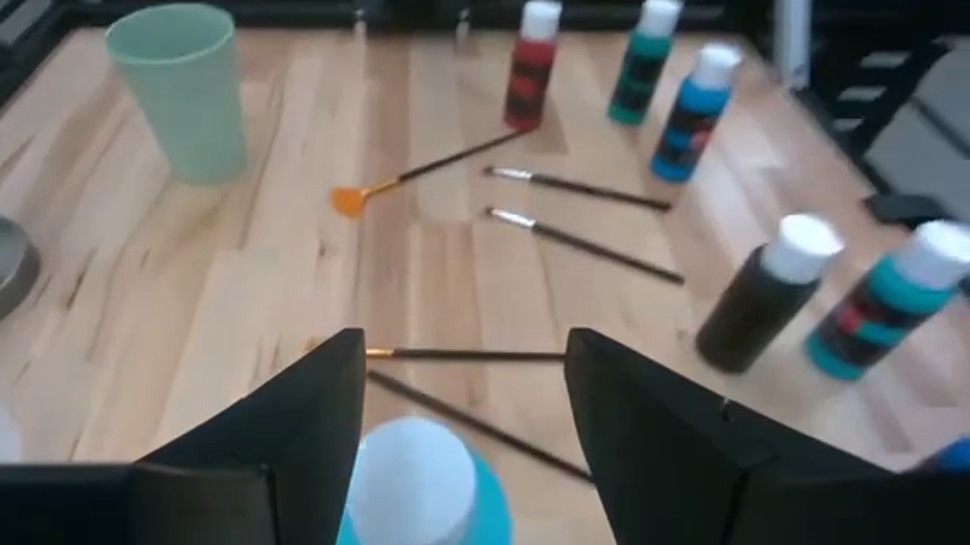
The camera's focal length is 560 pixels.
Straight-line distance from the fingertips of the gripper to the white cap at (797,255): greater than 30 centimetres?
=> No
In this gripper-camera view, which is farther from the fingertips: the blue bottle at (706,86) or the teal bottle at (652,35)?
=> The teal bottle
